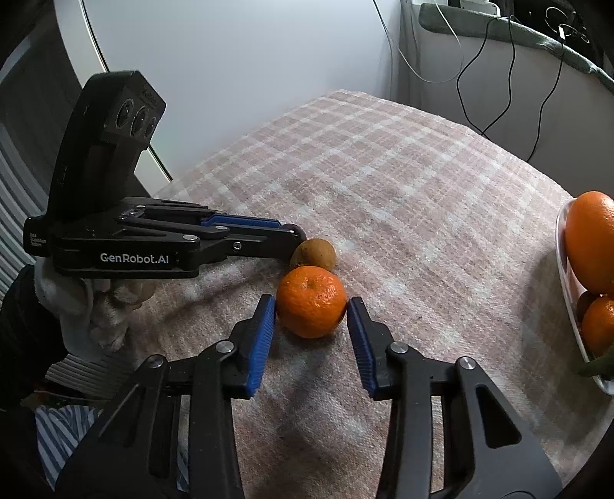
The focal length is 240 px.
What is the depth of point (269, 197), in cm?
21.8
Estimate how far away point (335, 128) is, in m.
0.28
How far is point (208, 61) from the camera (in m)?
0.24
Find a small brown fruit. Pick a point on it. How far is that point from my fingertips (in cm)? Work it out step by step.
Where the fingertips would meet: pixel (310, 307), depth ≈ 12.9 cm
Small brown fruit: pixel (314, 251), depth ≈ 14.5 cm
Ahead = object depth - fingertip depth = 14.5 - 12.9 = 1.6 cm
Right of the fingertips ≈ 0.3 cm
Down from the fingertips ≈ -3.1 cm
Straight-line distance = sqrt(ahead^2 + right^2 + down^2) = sqrt(1.6^2 + 0.3^2 + (-3.1)^2) = 3.5 cm
